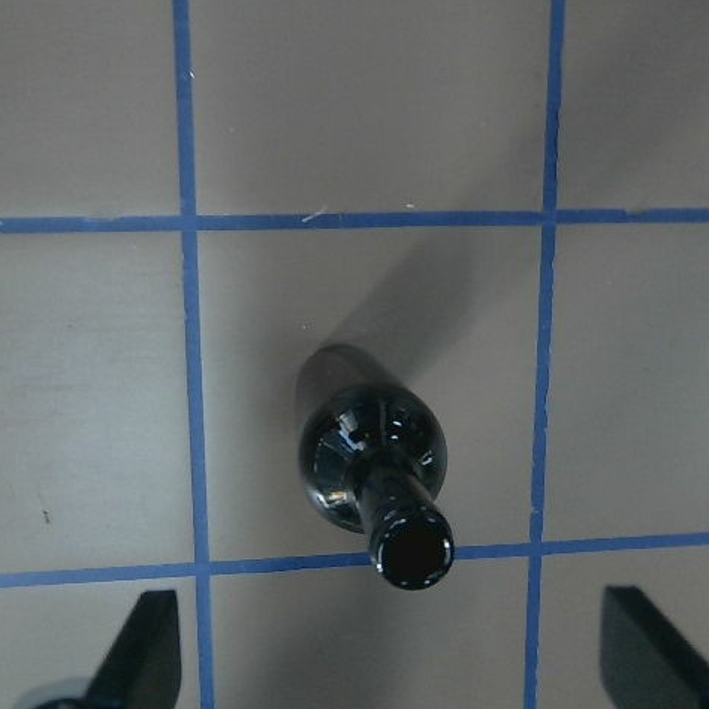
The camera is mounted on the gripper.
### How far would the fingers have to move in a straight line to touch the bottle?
~13.4 centimetres

